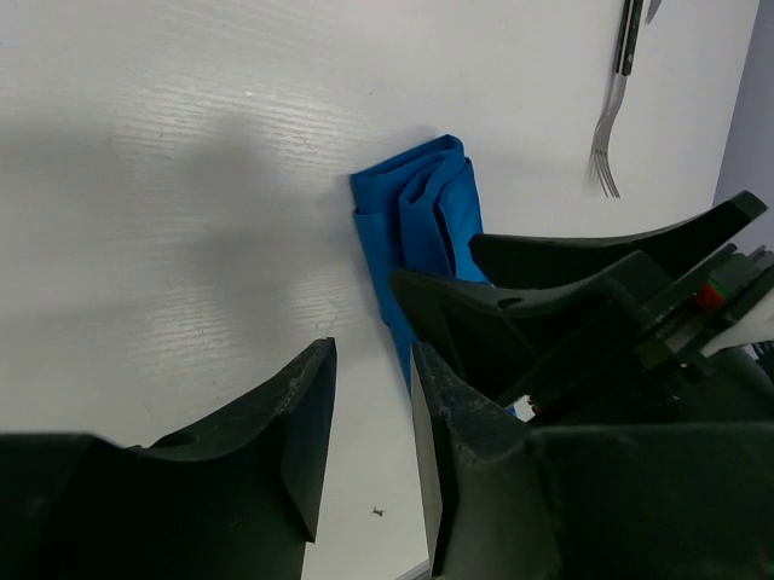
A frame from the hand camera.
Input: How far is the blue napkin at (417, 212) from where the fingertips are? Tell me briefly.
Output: The straight-line distance between the gripper tips and the blue napkin at (417, 212) is 4.3 inches.
